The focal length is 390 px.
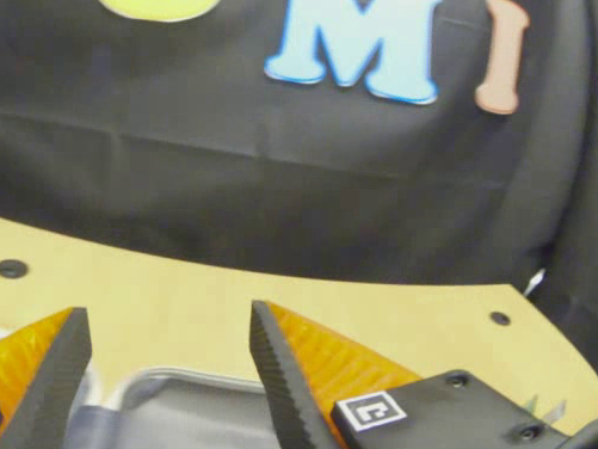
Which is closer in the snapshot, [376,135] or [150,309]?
[150,309]

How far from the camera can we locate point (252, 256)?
903 mm

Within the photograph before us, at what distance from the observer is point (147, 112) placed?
728mm

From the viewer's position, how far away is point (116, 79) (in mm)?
686

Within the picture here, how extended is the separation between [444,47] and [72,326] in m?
0.932

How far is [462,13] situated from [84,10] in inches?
36.28

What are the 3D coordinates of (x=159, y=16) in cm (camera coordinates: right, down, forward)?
(-27.1, -49.8, 64.1)

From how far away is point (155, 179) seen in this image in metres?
0.789

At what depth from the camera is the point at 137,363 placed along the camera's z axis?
40.1 cm

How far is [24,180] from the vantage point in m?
0.747

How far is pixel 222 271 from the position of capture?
66.4 centimetres

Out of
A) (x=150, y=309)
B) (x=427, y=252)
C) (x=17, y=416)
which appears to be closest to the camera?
(x=17, y=416)

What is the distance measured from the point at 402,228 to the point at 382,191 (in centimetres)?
13.3

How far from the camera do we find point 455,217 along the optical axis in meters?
0.960

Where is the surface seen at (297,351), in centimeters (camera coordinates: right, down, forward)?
(0.3, 4.8, 12.1)

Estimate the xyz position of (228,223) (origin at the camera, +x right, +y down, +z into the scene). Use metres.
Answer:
(-0.160, -0.001, 0.858)

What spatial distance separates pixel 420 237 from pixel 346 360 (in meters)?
0.906

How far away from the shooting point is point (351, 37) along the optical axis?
73.5 centimetres

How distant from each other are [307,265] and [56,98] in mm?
760

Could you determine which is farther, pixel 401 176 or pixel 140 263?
pixel 401 176

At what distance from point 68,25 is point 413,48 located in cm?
80.5

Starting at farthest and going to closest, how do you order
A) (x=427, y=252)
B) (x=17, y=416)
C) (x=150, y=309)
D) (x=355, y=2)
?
(x=427, y=252) > (x=355, y=2) > (x=150, y=309) > (x=17, y=416)

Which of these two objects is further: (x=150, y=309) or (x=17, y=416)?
(x=150, y=309)
